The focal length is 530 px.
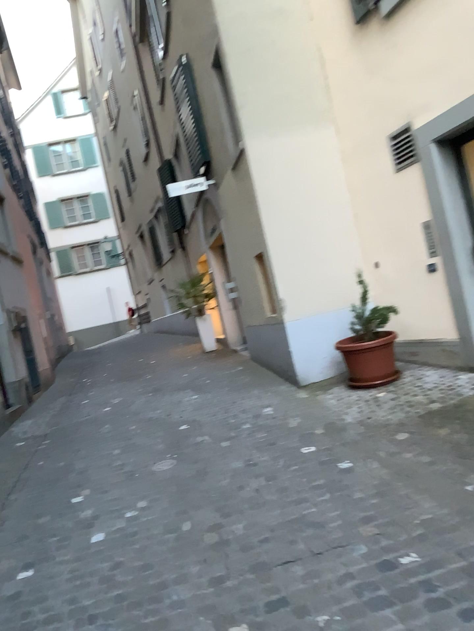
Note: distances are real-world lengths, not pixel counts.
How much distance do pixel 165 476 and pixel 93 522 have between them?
0.67m

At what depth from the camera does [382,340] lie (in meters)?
4.89

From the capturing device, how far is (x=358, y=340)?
4961mm

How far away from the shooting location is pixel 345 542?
97.7 inches

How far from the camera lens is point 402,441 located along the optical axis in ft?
11.7

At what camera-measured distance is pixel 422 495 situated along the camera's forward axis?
110 inches

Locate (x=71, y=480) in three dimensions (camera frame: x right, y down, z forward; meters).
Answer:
(-1.28, 1.34, 4.09)

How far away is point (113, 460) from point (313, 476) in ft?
6.11

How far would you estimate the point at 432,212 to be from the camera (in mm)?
4594

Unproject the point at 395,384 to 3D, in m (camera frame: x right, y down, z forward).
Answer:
(1.45, 0.69, 4.77)

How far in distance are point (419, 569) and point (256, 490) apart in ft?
4.05

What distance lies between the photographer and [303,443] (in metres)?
3.89

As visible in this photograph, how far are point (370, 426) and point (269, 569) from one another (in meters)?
1.81

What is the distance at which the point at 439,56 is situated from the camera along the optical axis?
4340 millimetres

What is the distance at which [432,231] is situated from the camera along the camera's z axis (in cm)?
472

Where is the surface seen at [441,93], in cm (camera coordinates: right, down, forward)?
(171, -178, 435)

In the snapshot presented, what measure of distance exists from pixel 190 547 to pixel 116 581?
398 millimetres
